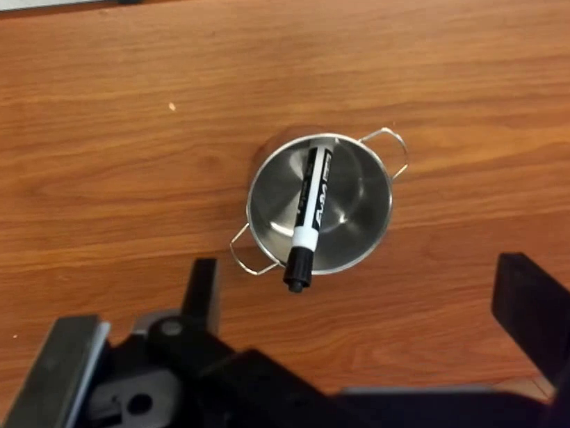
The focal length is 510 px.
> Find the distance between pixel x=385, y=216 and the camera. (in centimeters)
34.4 centimeters
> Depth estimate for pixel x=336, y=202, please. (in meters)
0.408 meters
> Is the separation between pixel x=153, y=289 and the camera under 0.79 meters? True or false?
true
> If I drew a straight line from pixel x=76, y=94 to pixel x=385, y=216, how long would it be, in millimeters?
242 millimeters
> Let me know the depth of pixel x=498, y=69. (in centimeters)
39.3 centimeters
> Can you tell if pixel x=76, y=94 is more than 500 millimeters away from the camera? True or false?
false
